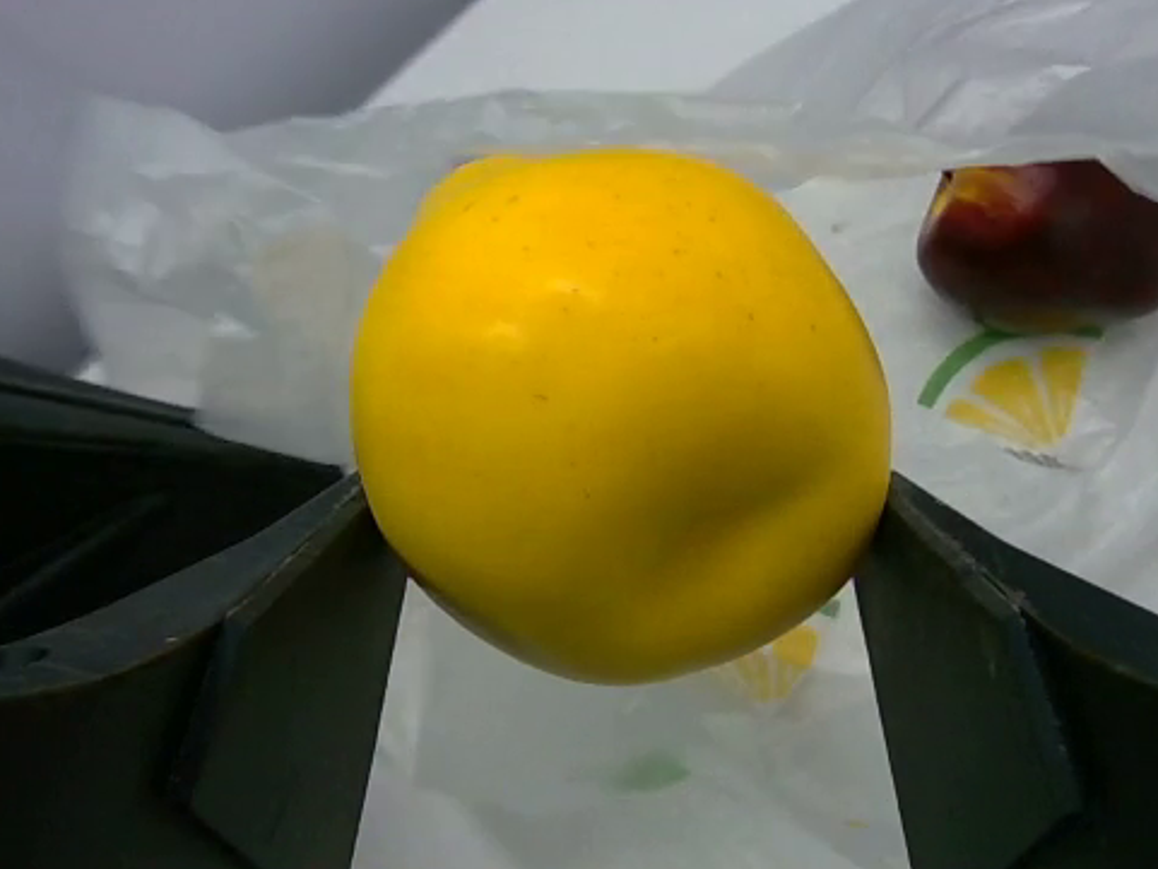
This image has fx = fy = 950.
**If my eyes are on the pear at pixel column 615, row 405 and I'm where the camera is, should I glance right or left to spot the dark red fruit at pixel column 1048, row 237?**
right

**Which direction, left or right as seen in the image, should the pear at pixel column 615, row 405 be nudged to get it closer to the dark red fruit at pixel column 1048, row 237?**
right

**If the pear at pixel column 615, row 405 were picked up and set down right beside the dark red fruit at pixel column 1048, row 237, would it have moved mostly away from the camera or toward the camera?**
away from the camera

